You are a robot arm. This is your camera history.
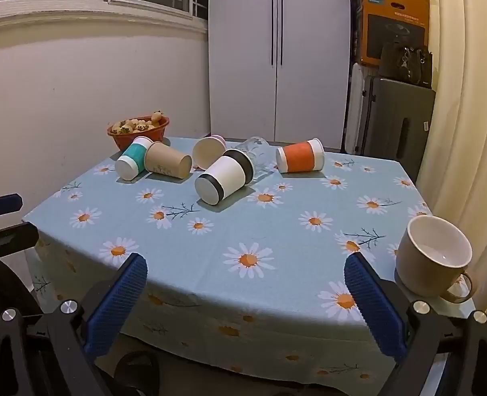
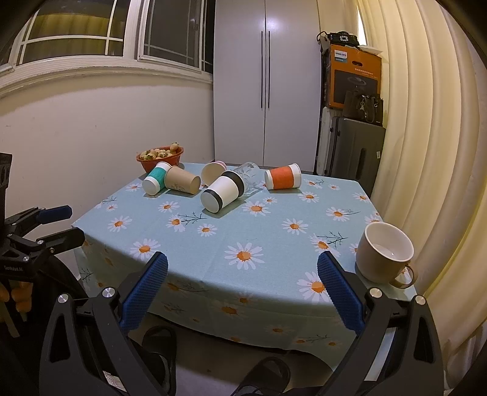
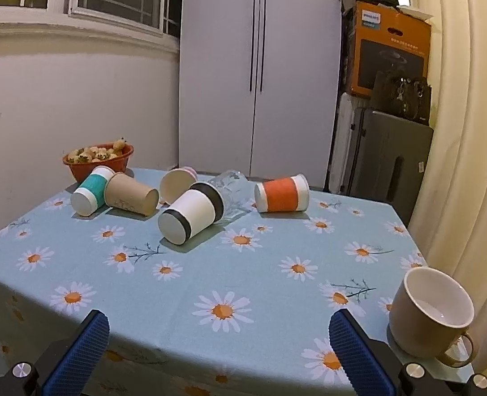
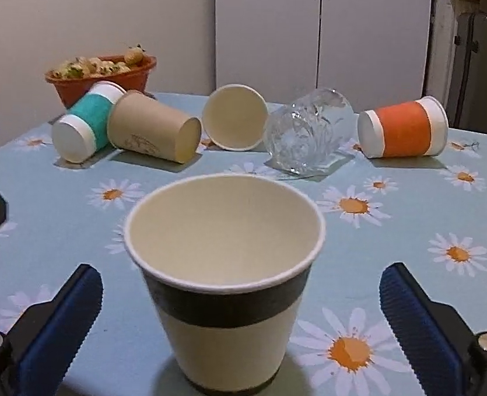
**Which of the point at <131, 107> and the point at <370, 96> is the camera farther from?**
The point at <370, 96>

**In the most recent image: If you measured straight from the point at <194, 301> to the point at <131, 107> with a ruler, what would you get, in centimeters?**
30.5 centimeters

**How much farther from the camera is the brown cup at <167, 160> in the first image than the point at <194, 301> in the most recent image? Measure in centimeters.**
37.4 centimeters

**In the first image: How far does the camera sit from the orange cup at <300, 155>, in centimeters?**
49.3 centimeters

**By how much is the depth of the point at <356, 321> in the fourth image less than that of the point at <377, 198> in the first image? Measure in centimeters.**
23.5 centimeters

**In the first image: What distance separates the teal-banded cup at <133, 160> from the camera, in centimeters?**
48.1 centimeters

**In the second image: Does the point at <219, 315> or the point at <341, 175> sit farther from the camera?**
The point at <341, 175>

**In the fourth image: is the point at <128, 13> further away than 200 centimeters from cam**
No

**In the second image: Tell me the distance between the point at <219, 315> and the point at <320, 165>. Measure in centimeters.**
157.9 centimeters

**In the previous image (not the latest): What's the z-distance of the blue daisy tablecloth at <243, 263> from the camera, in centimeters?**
37.5 centimeters

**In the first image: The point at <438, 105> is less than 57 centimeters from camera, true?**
No

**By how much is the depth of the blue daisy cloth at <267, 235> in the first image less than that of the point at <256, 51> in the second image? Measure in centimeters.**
93.1 centimeters

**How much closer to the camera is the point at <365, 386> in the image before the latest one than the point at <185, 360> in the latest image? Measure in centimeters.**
7.5 centimeters

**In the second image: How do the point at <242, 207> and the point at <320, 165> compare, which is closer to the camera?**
The point at <242, 207>

